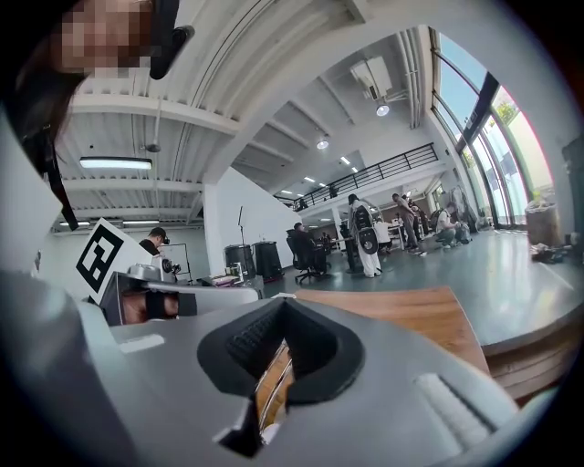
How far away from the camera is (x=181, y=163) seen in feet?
6.87

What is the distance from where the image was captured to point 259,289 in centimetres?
152.9

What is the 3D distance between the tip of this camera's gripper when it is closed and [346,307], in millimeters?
743

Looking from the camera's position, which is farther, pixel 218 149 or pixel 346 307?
pixel 218 149

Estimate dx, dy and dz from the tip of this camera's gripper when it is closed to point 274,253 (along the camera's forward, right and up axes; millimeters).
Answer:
(3759, -382, -589)

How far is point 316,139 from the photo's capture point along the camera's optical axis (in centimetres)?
646.5

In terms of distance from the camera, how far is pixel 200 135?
1628mm

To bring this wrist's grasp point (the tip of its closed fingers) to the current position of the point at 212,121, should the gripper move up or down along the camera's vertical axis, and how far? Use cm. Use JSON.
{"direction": "up", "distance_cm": 142.4}

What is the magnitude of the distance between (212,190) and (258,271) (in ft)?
7.52

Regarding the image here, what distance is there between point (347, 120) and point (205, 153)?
6.47m

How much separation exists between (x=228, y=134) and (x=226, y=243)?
7.554 ft

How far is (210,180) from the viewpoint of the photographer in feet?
8.49

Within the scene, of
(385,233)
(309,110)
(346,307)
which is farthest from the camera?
(309,110)

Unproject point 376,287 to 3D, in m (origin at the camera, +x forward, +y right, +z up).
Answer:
(1.800, 1.340, -0.870)

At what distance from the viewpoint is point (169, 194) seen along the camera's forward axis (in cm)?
302.3

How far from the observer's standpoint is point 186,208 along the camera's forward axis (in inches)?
162.16

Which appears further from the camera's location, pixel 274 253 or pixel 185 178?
pixel 274 253

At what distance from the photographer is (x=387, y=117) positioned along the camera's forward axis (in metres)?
4.28

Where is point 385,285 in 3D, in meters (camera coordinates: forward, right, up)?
(1.759, 1.477, -0.841)

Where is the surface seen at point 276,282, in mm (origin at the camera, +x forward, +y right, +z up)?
(3358, -278, -1310)

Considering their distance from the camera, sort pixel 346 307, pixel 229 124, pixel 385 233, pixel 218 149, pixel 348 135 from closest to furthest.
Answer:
pixel 346 307 → pixel 229 124 → pixel 218 149 → pixel 385 233 → pixel 348 135

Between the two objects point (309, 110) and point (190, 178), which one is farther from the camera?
point (309, 110)

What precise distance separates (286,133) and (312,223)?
466.8 cm

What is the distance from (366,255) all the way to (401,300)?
1916 mm

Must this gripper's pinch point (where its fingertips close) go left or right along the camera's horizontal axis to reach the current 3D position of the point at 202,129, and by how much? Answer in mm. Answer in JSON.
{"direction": "left", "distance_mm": 1223}

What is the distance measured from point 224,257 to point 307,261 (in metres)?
1.79

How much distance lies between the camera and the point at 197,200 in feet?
10.68
